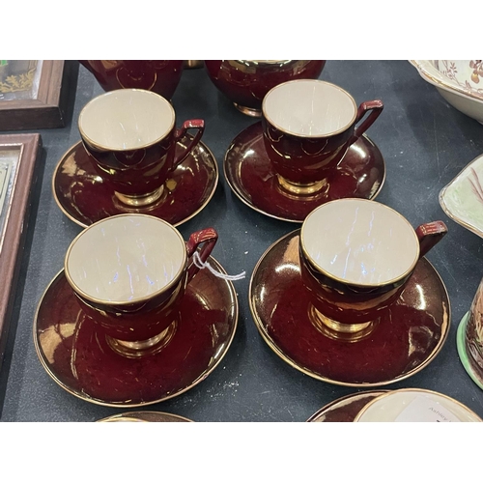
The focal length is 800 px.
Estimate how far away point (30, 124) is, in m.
0.60
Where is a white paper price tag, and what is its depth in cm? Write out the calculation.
Location: (425, 411)
Endpoints: (402, 411), (459, 419)
Apparent span = sqrt((459 - 402)**2 + (419 - 411)**2) = 58 px
Physical span ~ 2.9 cm
Depth = focal length * physical span / apparent span = 800 * 2.9 / 58 = 40.0 cm
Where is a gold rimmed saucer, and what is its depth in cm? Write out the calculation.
Location: (146, 373)
Endpoints: (40, 357), (235, 330)
Apparent span = sqrt((235 - 40)**2 + (357 - 330)**2) = 197 px
Physical span ~ 11.2 cm
Depth = focal length * physical span / apparent span = 800 * 11.2 / 197 = 45.5 cm
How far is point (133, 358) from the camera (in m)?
0.45
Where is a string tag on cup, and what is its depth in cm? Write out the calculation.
Location: (213, 270)
Endpoints: (193, 259), (241, 279)
Apparent span = sqrt((241 - 193)**2 + (279 - 259)**2) = 52 px
Physical span ~ 2.9 cm
Depth = focal length * physical span / apparent span = 800 * 2.9 / 52 = 44.6 cm
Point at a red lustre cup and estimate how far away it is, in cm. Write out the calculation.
Location: (135, 278)
Endpoints: (114, 350), (153, 216)
Apparent span = sqrt((153 - 114)**2 + (350 - 216)**2) = 140 px
Physical span ~ 8.1 cm
Depth = focal length * physical span / apparent span = 800 * 8.1 / 140 = 46.3 cm
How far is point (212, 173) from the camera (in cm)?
55.3
